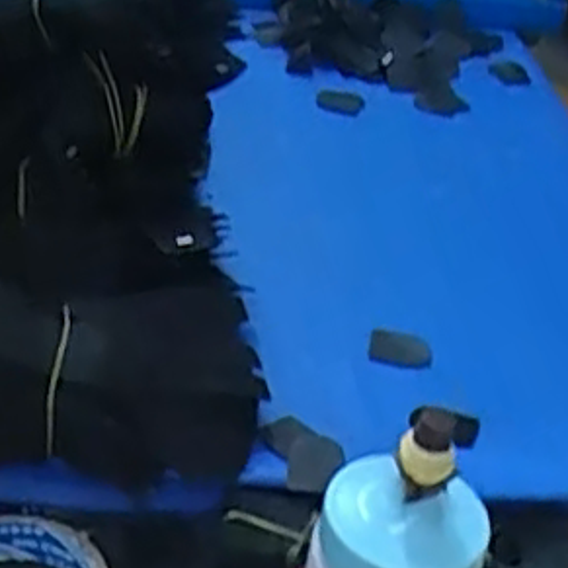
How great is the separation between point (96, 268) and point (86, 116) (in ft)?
0.254

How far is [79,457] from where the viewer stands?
0.507m

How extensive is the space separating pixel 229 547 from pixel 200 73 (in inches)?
9.16

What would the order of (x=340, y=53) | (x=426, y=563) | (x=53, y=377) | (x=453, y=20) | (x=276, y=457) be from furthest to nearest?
(x=453, y=20) → (x=340, y=53) → (x=276, y=457) → (x=53, y=377) → (x=426, y=563)

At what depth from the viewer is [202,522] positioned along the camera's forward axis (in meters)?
0.527

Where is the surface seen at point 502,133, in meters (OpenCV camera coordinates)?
(0.168, -0.116, 0.871)

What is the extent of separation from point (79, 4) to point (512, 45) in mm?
527

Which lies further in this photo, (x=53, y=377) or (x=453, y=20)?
(x=453, y=20)

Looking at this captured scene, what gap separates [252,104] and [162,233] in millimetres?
324

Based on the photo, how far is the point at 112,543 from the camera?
1.745 feet

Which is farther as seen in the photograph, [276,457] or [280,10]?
[280,10]

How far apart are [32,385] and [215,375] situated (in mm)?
86

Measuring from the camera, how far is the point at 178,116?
0.576m

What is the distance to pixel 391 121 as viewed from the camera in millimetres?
872

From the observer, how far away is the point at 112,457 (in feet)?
1.674

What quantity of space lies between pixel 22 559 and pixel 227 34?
28.2 centimetres

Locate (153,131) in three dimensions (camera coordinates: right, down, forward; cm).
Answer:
(-6.7, -7.8, 57.3)

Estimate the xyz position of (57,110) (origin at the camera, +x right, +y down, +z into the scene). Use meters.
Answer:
(-0.114, -0.088, 0.560)

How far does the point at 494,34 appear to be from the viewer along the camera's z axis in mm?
1023

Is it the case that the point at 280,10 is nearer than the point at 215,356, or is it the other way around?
the point at 215,356

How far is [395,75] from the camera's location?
911 mm

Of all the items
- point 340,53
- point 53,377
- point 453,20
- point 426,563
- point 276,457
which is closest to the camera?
point 426,563

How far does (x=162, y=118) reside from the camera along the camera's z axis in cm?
56.9
